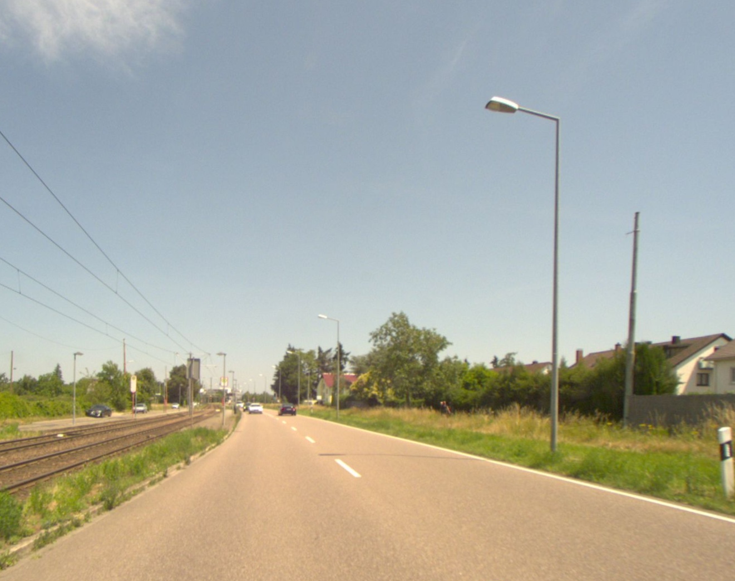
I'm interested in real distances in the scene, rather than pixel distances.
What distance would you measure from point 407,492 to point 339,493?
121cm

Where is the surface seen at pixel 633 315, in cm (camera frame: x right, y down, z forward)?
(1199, 149, 2702)

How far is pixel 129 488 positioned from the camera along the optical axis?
25.6 feet

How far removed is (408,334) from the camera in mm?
57035

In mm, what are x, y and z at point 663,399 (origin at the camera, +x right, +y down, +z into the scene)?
(12299, 4887, 24162)

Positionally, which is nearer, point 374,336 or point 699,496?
point 699,496

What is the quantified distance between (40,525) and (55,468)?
7.83m

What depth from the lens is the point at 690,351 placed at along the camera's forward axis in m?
66.3

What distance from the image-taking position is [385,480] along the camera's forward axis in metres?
10.0

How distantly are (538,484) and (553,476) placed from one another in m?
1.10

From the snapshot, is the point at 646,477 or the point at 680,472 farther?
the point at 680,472

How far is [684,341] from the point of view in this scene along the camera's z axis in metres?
70.8

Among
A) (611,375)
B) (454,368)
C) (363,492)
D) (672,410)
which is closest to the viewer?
(363,492)

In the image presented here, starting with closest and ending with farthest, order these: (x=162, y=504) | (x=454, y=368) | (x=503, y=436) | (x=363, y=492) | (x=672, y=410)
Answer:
(x=162, y=504) → (x=363, y=492) → (x=503, y=436) → (x=672, y=410) → (x=454, y=368)

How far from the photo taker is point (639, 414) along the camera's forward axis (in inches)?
995

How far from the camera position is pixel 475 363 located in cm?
6699

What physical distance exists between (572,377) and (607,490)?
22942mm

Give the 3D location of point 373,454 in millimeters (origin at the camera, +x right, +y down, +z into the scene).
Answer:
(132, 4850, 14805)

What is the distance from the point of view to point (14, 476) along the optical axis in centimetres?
993

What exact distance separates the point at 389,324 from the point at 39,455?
40.0 metres

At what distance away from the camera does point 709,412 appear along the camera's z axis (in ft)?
71.9

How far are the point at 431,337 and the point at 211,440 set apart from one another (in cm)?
3649

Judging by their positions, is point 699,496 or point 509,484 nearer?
point 699,496
